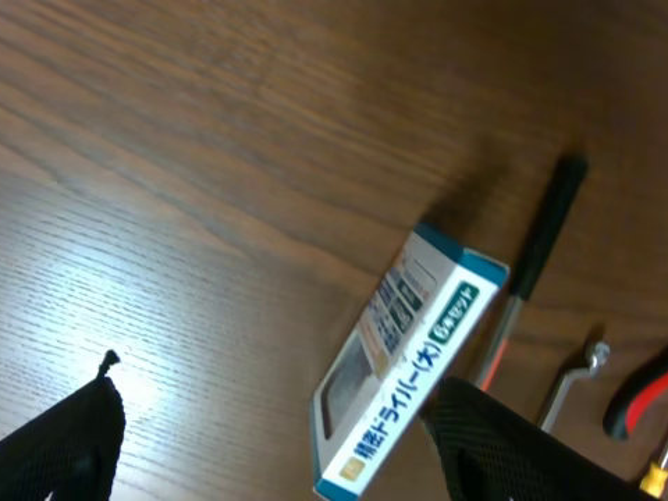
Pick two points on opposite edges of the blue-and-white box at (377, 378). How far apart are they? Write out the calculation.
Physical size ~ 12.7 cm
Edge pixels: (314, 475), (464, 248)
Apparent size = sqrt((464 - 314)**2 + (475 - 248)**2) = 272 px
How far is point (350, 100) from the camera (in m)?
0.238
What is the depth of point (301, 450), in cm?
29.4
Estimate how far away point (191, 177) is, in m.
0.245
